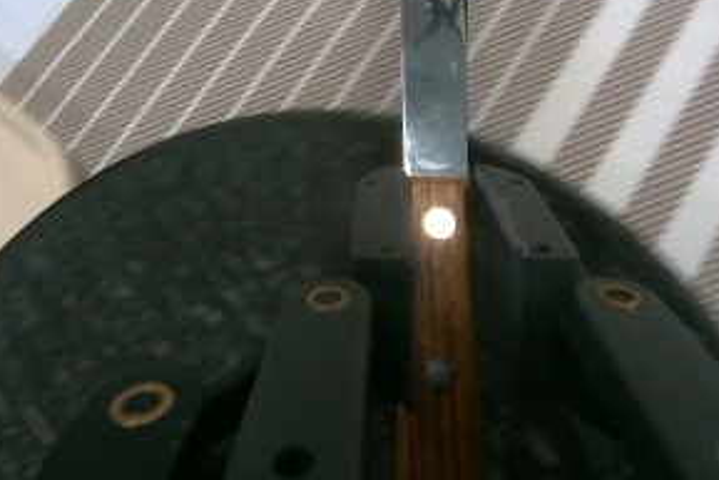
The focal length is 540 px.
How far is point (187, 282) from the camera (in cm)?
13.3
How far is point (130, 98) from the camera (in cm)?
16.9
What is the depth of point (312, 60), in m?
0.17
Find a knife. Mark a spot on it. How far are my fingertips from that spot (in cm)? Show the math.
Where the fingertips would meet: at (432, 222), depth ≈ 11.2 cm
Knife: at (439, 451), depth ≈ 8.3 cm
Forward = object depth − fingertip depth = 8.3 − 11.2 = -2.9 cm
Right of the fingertips ≈ -0.1 cm
Down from the fingertips ≈ 3.3 cm
Straight-line distance = √(forward² + right² + down²) = √((-2.9)² + (-0.1)² + 3.3²) = 4.4 cm
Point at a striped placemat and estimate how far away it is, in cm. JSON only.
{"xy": [695, 8], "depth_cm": 15.5}
